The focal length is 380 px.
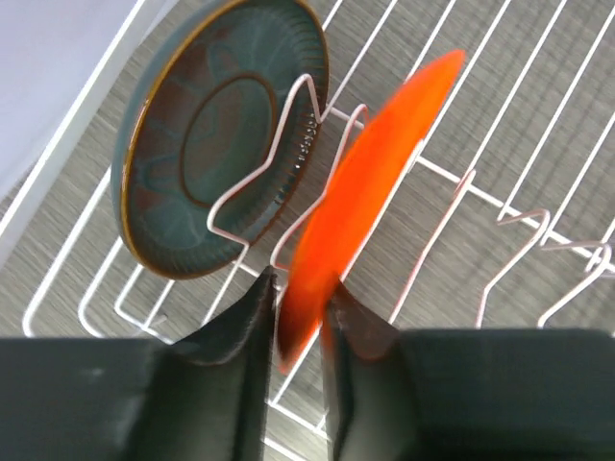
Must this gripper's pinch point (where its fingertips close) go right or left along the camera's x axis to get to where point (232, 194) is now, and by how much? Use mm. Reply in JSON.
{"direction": "left", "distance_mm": 35}

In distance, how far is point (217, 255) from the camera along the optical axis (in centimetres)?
20.2

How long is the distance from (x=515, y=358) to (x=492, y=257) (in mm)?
231

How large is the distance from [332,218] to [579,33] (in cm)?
23.9

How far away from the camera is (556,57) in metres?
0.244

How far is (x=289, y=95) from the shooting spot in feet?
0.591

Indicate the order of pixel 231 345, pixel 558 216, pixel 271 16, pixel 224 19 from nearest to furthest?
1. pixel 231 345
2. pixel 224 19
3. pixel 271 16
4. pixel 558 216

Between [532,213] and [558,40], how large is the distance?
115mm

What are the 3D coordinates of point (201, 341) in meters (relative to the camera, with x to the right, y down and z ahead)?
(-0.022, 0.023, 0.079)

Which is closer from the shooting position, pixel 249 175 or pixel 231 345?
pixel 231 345

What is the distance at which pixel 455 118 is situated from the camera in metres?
0.245

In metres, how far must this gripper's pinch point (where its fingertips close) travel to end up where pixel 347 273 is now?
0.099

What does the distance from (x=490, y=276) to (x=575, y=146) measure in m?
0.101

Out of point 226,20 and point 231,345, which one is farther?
point 226,20

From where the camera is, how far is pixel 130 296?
0.245 metres

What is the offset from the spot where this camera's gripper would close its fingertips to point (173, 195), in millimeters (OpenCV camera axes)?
(-53, -34, 9)

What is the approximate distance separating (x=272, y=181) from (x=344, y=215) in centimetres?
10.0

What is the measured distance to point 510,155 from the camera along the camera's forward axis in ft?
0.800

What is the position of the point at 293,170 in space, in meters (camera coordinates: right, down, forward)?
(-0.009, -0.038, 0.230)

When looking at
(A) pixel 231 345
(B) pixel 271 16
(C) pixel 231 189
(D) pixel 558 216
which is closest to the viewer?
(A) pixel 231 345

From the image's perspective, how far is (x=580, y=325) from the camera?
0.788ft

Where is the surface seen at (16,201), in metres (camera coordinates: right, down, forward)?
(-0.194, -0.021, 0.249)

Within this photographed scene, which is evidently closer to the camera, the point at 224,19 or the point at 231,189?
the point at 224,19

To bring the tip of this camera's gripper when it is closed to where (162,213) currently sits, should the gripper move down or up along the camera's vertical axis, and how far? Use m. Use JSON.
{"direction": "up", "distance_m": 0.026}

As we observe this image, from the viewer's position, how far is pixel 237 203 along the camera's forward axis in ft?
0.661

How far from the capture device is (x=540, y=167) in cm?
24.3
